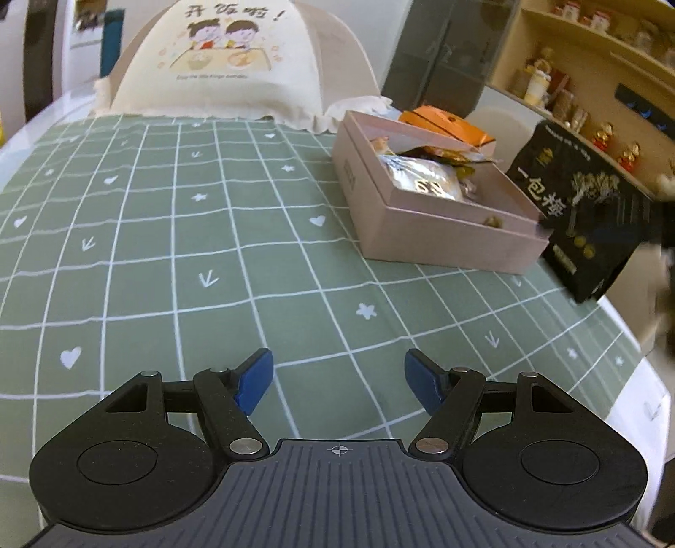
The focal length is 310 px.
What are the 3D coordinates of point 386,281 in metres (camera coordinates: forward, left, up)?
(0.240, -0.036, -0.002)

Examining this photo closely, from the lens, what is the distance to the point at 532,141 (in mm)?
379

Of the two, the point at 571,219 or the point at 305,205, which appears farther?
the point at 571,219

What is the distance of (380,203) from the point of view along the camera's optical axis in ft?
0.750

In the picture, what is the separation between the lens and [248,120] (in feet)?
1.355

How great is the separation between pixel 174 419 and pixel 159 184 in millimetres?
223

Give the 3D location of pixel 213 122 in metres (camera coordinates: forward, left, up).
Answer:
(0.385, 0.178, 0.222)

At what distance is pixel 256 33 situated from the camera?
1.274ft

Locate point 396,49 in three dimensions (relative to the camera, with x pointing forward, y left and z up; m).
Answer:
(1.601, -0.371, 1.471)

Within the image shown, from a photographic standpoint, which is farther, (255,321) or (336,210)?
(336,210)

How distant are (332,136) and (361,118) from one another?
4.14 inches

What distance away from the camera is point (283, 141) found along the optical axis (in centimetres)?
38.3

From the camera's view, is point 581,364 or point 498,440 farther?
point 581,364

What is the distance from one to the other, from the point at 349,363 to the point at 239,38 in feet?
1.681

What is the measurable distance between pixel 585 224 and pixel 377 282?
0.966 feet

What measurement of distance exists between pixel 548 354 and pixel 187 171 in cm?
38.6

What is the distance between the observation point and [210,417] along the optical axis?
69 mm

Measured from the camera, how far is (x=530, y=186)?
14.86 inches

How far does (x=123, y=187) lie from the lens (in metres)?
0.242

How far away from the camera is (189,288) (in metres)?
0.188

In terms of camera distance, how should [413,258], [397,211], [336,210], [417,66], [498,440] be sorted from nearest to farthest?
[498,440] → [397,211] → [413,258] → [336,210] → [417,66]

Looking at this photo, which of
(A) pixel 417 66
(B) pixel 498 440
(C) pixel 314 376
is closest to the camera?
(B) pixel 498 440

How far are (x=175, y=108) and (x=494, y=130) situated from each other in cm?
115.0
